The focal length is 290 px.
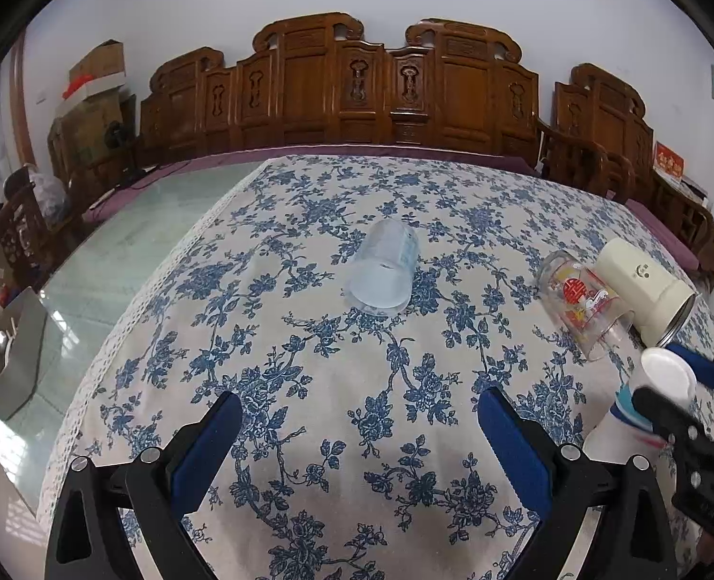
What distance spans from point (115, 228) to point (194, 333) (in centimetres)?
46.7

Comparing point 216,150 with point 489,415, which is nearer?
point 489,415

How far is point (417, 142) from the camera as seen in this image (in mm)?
1138

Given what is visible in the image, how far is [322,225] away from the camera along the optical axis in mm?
383

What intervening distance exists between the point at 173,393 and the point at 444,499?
21.8 centimetres

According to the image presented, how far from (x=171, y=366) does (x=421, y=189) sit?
1.462ft

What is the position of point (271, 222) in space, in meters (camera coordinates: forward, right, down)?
(0.393, -0.119, -0.096)

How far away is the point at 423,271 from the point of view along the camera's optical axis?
30.5 cm

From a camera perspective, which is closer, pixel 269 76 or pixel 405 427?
pixel 405 427

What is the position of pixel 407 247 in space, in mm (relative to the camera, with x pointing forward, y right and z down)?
(254, 45, -37)

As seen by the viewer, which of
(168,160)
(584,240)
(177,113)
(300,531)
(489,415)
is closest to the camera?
(489,415)

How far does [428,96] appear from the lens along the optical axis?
3.404ft

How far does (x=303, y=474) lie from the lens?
156 millimetres

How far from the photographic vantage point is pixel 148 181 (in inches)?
41.81

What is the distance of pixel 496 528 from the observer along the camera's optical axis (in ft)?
0.392

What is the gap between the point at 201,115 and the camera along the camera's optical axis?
3.860 feet

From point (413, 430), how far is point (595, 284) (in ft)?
0.682
